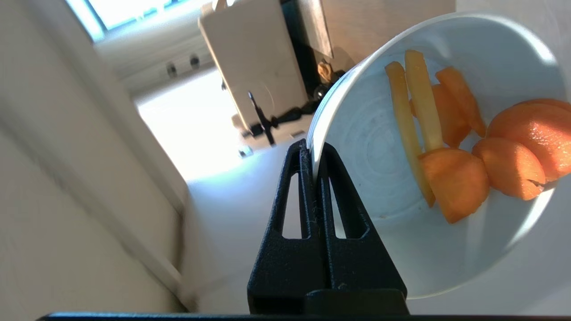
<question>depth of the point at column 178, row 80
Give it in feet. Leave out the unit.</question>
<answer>13.2</answer>
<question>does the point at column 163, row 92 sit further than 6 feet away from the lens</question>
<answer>yes</answer>
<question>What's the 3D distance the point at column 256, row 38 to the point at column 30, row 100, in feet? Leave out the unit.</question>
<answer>5.9</answer>
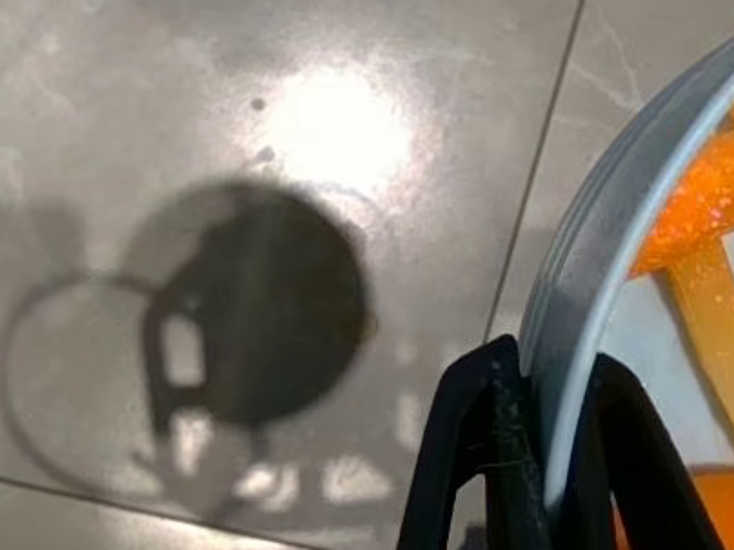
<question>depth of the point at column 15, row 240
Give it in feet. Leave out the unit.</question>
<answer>2.3</answer>
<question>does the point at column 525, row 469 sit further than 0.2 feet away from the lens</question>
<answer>yes</answer>
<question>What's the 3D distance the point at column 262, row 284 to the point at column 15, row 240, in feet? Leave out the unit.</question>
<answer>0.5</answer>
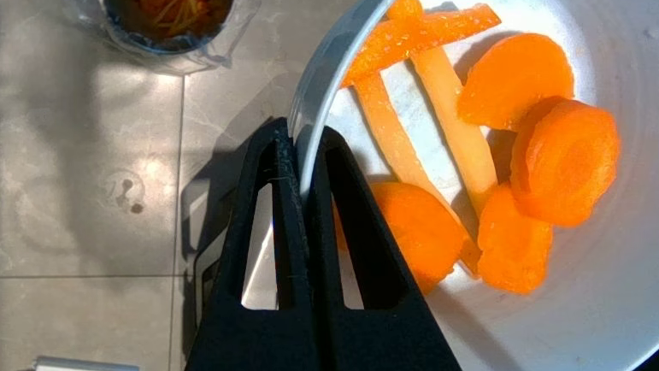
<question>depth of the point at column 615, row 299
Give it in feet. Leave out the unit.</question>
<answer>0.5</answer>
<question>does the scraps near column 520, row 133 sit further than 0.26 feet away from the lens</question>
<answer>yes</answer>
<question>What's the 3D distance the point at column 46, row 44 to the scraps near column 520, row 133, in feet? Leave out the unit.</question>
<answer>3.2</answer>
